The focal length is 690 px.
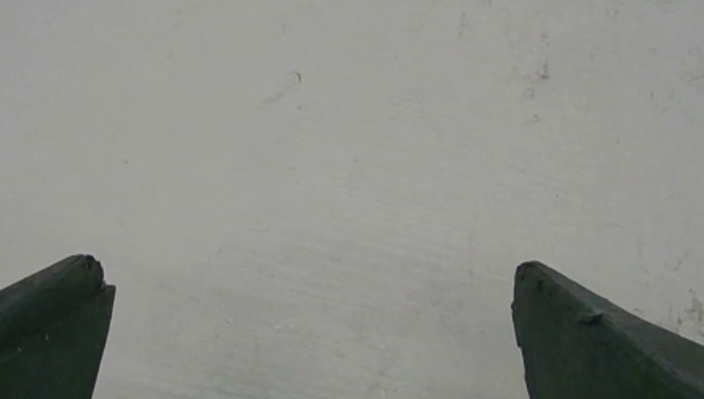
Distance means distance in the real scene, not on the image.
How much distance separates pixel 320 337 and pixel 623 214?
0.375 feet

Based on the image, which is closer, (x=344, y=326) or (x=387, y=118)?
(x=344, y=326)

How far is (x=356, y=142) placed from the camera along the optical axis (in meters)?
0.26

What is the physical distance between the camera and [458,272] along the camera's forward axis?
232mm

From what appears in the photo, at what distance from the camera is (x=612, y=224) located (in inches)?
9.51

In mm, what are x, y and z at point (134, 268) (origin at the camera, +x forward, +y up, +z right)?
(230, -23, -73)

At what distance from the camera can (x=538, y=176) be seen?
0.824 ft

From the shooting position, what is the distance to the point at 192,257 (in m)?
0.23

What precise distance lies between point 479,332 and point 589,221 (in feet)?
0.19

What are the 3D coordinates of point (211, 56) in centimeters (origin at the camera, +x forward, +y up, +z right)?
(27.7, 5.8, -5.7)

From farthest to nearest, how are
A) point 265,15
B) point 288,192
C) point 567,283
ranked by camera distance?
point 265,15 → point 288,192 → point 567,283

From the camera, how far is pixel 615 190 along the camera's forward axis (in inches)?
9.78

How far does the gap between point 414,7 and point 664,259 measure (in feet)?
0.46

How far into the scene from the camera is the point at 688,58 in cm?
28.0

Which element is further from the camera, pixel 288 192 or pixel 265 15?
pixel 265 15

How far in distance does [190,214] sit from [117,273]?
32mm

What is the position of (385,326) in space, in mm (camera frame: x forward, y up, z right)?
(222, -40, 11)

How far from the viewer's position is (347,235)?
0.24 m

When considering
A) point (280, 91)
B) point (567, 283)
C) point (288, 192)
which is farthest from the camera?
point (280, 91)

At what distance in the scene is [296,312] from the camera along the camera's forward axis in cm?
22.4

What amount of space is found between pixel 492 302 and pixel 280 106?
10.8cm

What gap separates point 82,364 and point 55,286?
20mm

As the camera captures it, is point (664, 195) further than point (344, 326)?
Yes
